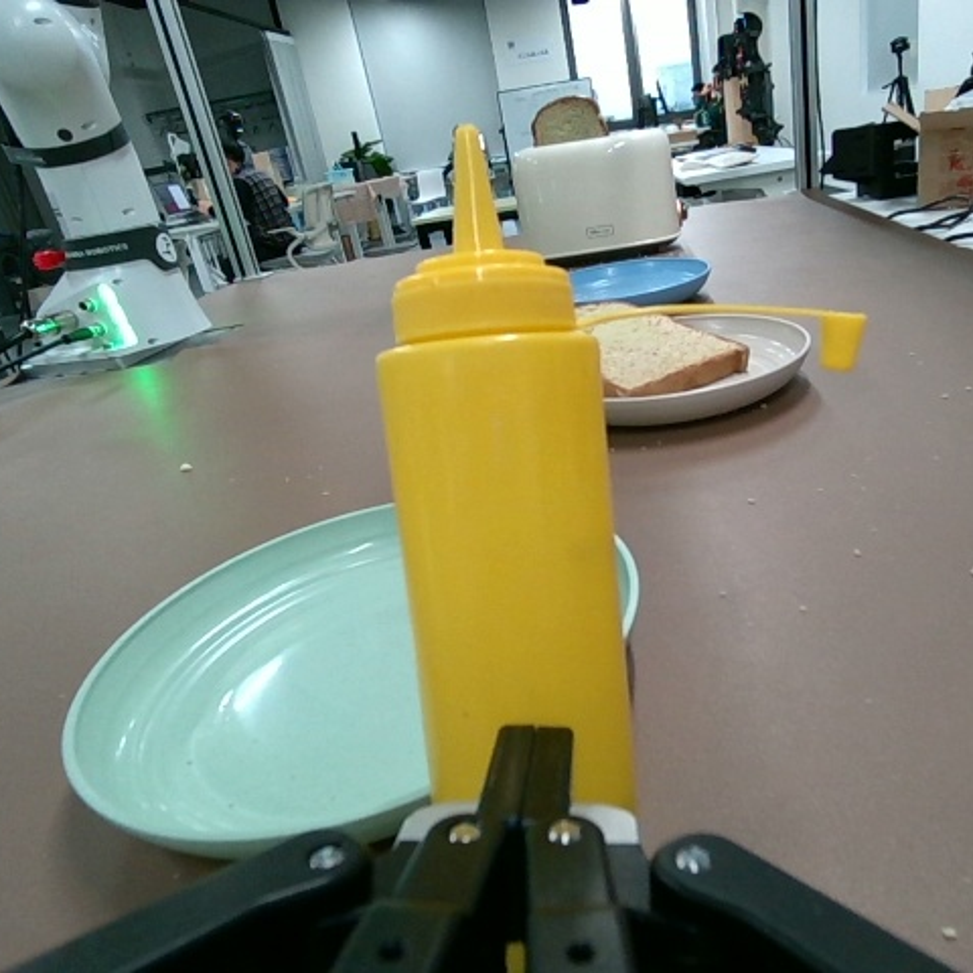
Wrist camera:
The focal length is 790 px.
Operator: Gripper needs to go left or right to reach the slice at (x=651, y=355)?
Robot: right
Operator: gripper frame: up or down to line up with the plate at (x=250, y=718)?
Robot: down
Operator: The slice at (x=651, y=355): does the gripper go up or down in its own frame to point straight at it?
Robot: up
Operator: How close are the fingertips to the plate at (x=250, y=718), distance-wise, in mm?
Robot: about 153 millimeters
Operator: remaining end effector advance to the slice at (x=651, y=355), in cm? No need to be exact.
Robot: about 39 centimeters
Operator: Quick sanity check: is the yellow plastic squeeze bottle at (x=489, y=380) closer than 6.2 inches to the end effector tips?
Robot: yep
